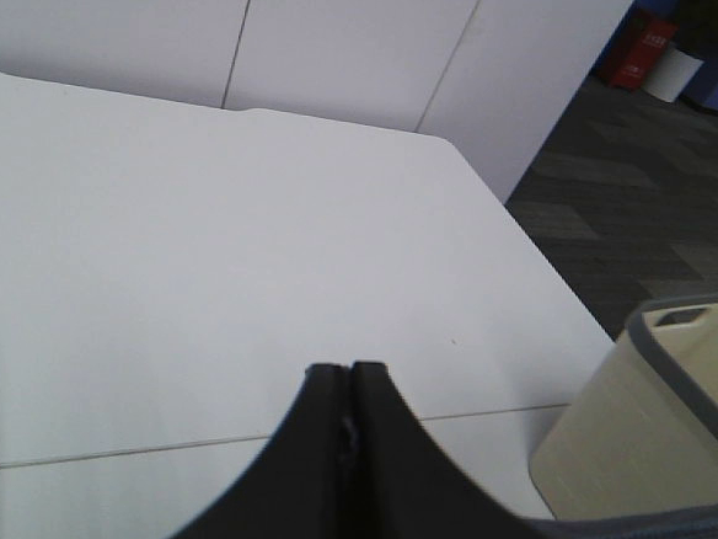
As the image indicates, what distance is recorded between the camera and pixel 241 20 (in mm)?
899

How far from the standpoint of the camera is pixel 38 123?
0.749 m

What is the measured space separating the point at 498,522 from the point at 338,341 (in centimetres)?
59.7

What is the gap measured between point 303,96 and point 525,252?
18.04 inches

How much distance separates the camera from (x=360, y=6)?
0.963 metres

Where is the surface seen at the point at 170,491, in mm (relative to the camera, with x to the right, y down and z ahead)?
(-146, 171, 475)

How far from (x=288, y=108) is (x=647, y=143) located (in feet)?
12.280

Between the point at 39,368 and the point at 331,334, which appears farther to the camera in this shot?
the point at 331,334

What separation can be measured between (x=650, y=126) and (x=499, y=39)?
3886mm

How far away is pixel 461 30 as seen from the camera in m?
1.084

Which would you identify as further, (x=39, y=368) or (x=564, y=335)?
(x=564, y=335)

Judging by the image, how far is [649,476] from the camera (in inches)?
19.84

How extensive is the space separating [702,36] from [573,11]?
4.567m

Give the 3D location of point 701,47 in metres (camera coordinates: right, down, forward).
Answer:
(2.793, -1.815, 5.013)

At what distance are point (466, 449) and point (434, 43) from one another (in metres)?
0.742

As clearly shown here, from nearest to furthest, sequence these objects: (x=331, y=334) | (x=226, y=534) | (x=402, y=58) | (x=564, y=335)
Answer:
(x=226, y=534)
(x=331, y=334)
(x=564, y=335)
(x=402, y=58)

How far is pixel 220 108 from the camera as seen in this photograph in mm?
991

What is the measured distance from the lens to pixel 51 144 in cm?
73.1

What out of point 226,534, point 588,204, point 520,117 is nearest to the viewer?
point 226,534

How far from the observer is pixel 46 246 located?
2.001 ft

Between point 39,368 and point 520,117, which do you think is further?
point 520,117

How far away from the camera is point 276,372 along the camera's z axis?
0.600 meters

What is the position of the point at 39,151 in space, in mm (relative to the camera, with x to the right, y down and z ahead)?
(-379, -139, 712)
